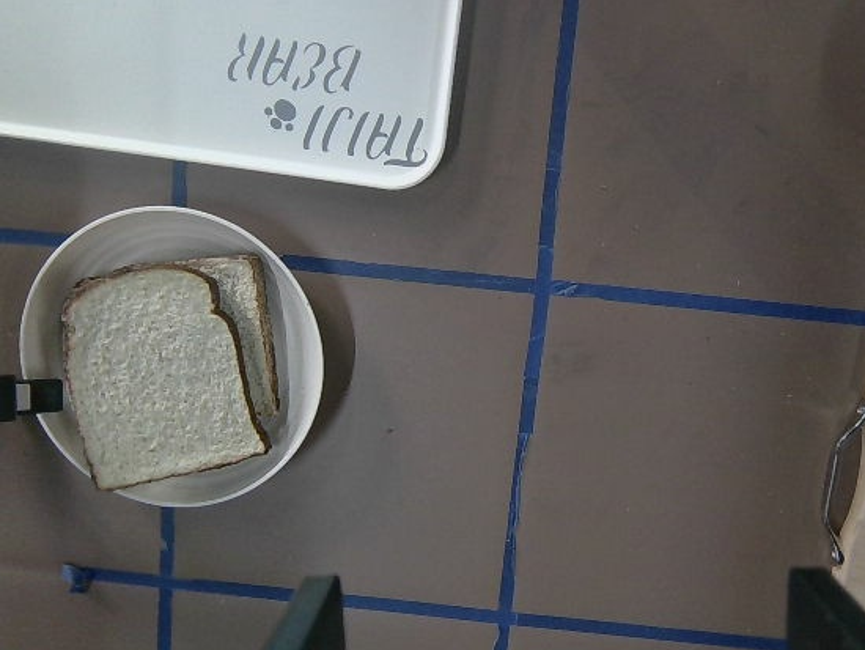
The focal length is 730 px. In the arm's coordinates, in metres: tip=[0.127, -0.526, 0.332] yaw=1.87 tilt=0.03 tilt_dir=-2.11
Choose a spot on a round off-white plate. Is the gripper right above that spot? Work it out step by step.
Round off-white plate: pixel (151, 233)
Spot straight below the gripper: (536, 366)
Offset right in the picture ≈ -0.246 m
Offset up in the picture ≈ 0.094 m
Picture right, in the arm's axes = (cos(yaw), sin(yaw)) = (cos(1.87), sin(1.87)) = (-0.295, 0.956)
Picture up, in the arm's axes = (-sin(yaw), cos(yaw)) = (-0.956, -0.295)
Move = offset right × picture right + offset up × picture up = -0.246 × (-0.295, 0.956) + 0.094 × (-0.956, -0.295) = (-0.017, -0.263) m
Goal = tip + move = (0.127, -0.526) + (-0.017, -0.263) = (0.110, -0.789) m
Length of the move = √((-0.017)² + (-0.263)²) = 0.264 m
Lined up (within 0.02 m)? 0.264 ≥ 0.02, so no
